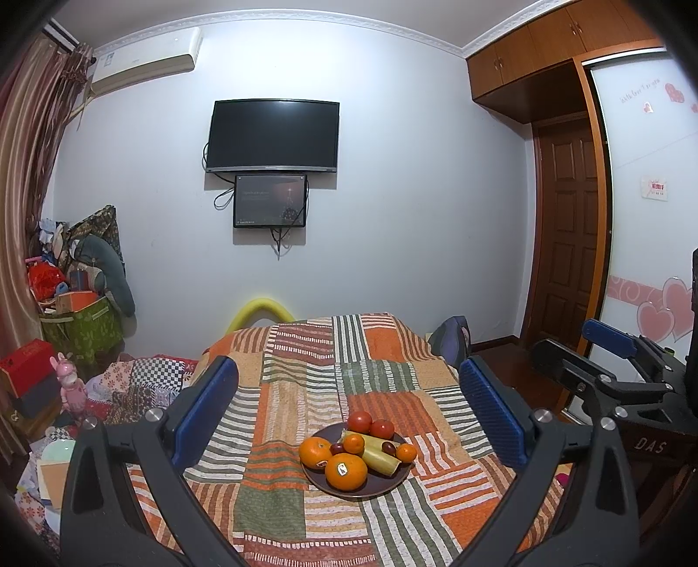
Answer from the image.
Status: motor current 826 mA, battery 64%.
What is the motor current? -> The motor current is 826 mA.
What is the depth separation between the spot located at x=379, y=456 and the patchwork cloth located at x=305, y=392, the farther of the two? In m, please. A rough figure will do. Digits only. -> 0.2
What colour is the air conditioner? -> The air conditioner is white.
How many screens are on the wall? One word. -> Two
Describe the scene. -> A room with pale walls has a patchwork cover spread out in front of the camera, with a plate of fruit on it. Two screens and an air conditioner are mounted on the far wall, with a curtain and a pile of belongings to the left. A wooden door and a white panel with pink hearts are on the right.
